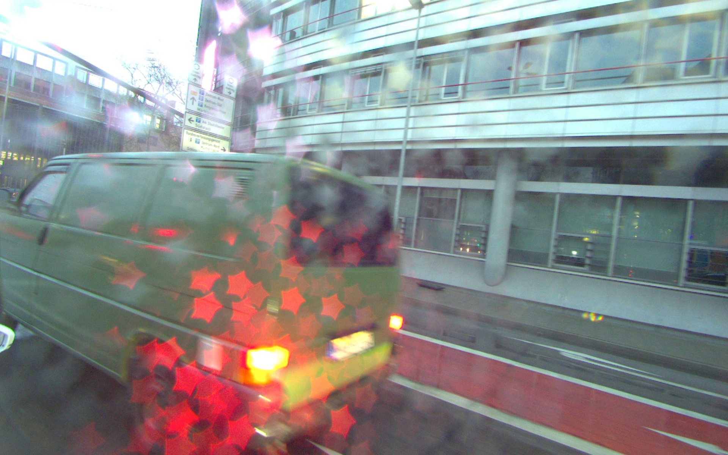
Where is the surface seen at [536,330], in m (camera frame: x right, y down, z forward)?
(3.70, 1.93, 8.12)

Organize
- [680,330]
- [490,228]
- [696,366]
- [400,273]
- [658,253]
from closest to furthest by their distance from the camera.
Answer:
[400,273] → [696,366] → [680,330] → [658,253] → [490,228]

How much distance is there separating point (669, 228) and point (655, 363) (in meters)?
4.75

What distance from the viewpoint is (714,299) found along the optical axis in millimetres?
9033

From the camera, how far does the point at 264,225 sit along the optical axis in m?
2.03

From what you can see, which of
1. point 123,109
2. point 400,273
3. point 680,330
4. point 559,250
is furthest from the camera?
point 123,109

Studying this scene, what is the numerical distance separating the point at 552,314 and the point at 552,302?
581 millimetres

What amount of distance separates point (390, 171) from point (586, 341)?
882 cm

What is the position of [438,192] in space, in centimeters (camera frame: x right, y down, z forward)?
(262, -157, 1343)

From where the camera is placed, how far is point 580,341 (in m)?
7.69

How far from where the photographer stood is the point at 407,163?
13929mm

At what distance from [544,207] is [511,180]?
145 cm

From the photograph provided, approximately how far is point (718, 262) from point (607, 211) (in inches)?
234

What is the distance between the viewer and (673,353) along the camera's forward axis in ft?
23.2

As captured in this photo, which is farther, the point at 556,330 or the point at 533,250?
the point at 533,250

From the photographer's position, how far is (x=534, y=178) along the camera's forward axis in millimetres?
11543

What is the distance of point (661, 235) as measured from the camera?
10.0 m

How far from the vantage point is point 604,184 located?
408 inches

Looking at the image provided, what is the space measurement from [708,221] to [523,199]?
4476 mm

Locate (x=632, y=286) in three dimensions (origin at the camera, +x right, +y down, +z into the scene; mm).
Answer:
(7047, 1239, 9885)

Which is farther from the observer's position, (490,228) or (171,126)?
(171,126)

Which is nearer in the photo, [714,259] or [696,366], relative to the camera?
[696,366]

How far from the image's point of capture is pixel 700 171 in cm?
951
